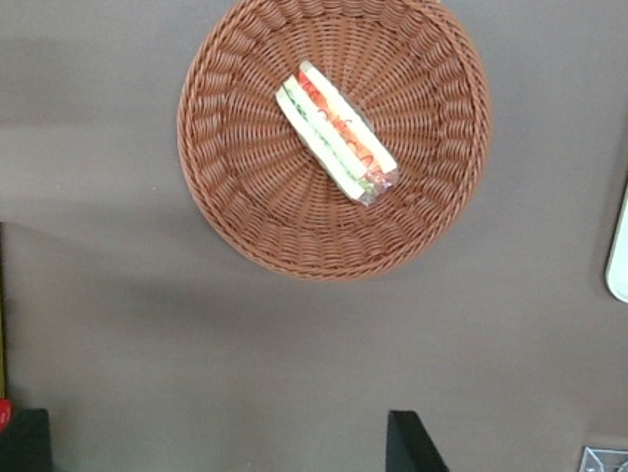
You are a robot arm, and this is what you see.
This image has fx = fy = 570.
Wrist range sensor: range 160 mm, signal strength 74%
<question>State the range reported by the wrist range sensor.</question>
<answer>160 mm</answer>
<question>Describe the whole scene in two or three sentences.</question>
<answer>A round reddish-brown woven basket sits on a plain grey surface, with a wrapped sandwich inside it. Two dark gripper fingers show at the bottom edge, spread apart. Parts of other objects are cut off at the edges, including a white one on the right and a yellow and red one on the left.</answer>
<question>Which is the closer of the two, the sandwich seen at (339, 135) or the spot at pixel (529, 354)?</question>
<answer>the sandwich seen at (339, 135)</answer>
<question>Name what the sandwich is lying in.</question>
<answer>A round woven basket</answer>
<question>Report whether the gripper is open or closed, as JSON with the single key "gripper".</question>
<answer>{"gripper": "open"}</answer>
